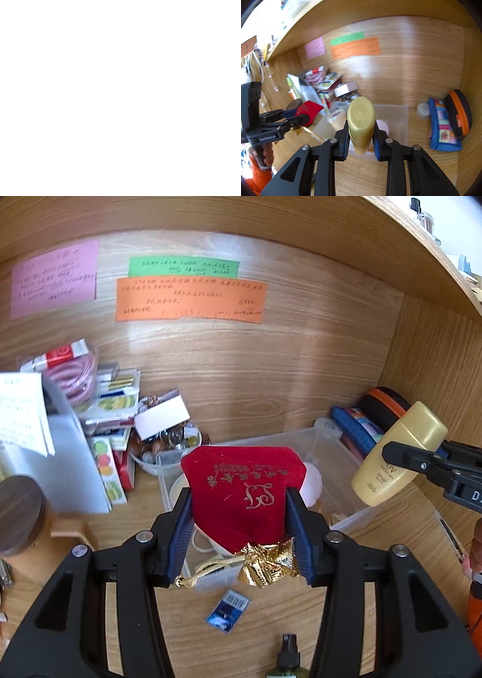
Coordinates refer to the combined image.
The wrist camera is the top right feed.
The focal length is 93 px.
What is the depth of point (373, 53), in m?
0.29
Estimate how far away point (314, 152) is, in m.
0.06
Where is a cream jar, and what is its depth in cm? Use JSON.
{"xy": [337, 119], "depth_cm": 26.6}
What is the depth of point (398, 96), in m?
0.35
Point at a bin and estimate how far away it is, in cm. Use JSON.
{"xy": [400, 120], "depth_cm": 28.8}
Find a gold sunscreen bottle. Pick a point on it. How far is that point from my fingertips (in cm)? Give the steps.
Where the fingertips would meet: at (360, 126), depth: about 12.9 cm
Gold sunscreen bottle: at (360, 120), depth: about 7.5 cm
Forward = object depth - fingertip depth = 7.5 - 12.9 = -5.4 cm
Right of the fingertips: about 0.0 cm
Down from the fingertips: about -2.0 cm
Distance = sqrt(forward^2 + right^2 + down^2) = sqrt((-5.4)^2 + 0.0^2 + (-2.0)^2) = 5.8 cm
